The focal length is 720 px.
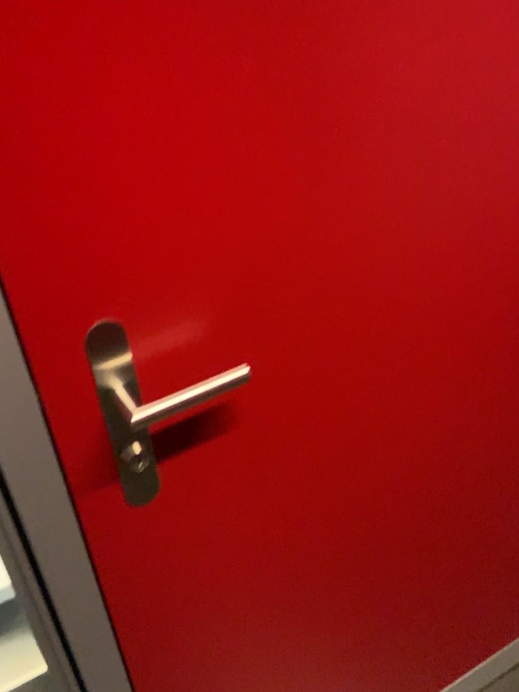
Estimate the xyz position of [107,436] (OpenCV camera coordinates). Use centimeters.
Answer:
(-16, 9, 74)

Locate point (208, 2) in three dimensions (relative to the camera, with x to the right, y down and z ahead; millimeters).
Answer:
(-41, -282, 597)

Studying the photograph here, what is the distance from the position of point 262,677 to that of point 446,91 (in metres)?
0.86

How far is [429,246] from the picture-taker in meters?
0.86

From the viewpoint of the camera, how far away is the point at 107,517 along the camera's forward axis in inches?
31.0

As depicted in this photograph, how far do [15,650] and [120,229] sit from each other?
68cm

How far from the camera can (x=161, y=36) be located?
590 mm

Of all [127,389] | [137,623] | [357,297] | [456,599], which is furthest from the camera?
[456,599]

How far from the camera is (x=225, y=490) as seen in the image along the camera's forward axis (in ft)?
2.83

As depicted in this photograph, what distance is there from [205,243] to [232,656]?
0.63m

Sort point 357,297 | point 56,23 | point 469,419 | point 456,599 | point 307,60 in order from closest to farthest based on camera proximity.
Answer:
point 56,23 → point 307,60 → point 357,297 → point 469,419 → point 456,599

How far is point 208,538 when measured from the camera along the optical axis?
0.88m

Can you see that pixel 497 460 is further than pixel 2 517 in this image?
Yes

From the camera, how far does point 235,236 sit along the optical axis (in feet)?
2.33

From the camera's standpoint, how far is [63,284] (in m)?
0.64

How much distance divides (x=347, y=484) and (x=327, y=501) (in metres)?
0.04

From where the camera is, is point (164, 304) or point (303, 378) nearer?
point (164, 304)

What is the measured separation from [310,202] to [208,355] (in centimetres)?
19

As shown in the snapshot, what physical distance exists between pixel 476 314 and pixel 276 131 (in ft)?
1.39

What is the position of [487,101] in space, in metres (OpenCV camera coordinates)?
(0.25, -0.27, 0.80)

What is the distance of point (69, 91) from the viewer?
0.57m

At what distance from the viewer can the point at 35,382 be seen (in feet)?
2.20

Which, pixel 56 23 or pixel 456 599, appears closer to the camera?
pixel 56 23
